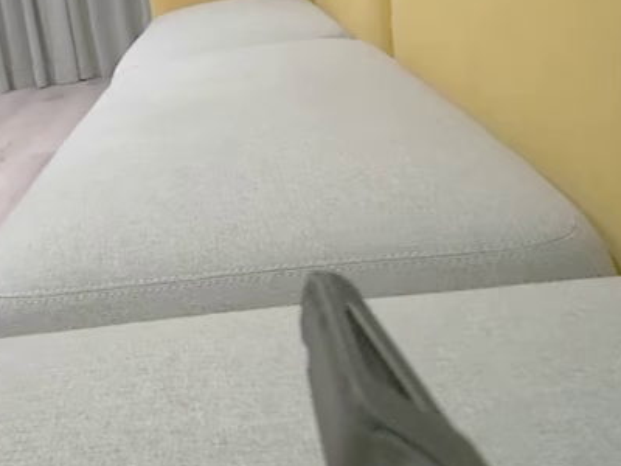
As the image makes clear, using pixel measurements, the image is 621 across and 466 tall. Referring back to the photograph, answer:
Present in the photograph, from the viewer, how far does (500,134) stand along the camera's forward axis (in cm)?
97.4

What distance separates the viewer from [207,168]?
0.771 m

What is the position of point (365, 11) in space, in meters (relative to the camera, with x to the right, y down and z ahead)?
(0.111, -0.472, 1.702)

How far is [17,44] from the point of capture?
348.1cm

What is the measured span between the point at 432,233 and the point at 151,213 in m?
0.244

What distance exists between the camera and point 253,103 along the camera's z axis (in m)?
1.020

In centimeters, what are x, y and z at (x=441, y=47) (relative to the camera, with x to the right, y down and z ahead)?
(19.1, -28.1, 123.1)

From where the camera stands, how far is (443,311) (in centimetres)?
47.3

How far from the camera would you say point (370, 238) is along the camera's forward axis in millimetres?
652

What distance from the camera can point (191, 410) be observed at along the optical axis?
14.68 inches

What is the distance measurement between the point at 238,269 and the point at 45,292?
16.4 centimetres

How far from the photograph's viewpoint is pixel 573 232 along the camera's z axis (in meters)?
0.683

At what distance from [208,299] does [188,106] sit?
0.483 meters

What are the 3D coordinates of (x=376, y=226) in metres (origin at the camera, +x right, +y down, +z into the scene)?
(0.052, -0.006, 0.664)

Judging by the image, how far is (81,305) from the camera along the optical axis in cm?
61.6

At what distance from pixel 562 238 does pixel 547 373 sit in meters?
0.294

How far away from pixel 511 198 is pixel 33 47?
10.699ft

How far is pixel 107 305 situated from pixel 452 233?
0.287 meters
